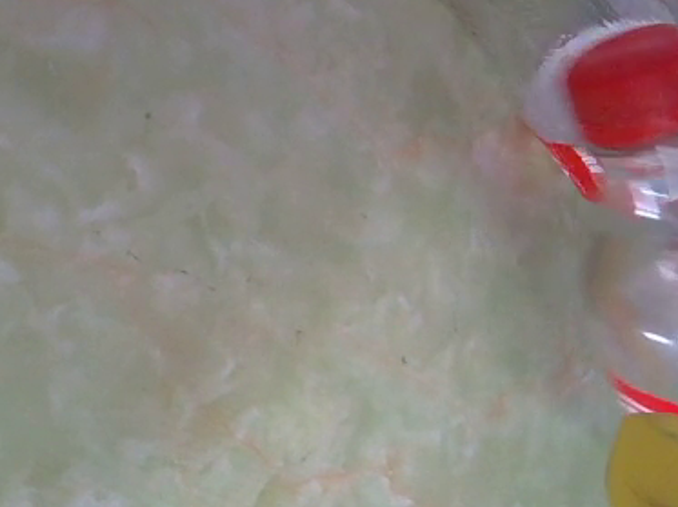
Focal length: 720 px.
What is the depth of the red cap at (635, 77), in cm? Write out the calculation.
Real size ~ 2.5 cm
Edges: (621, 35), (657, 142)
Size in pixels = sqrt((657 - 621)**2 + (142 - 35)**2) = 113 px
Depth = focal length * real size / size in pixels = 720 * 2.5 / 113 = 15.9 cm
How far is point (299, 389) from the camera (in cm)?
23.8
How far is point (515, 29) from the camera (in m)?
0.239
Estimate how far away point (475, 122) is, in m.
0.283
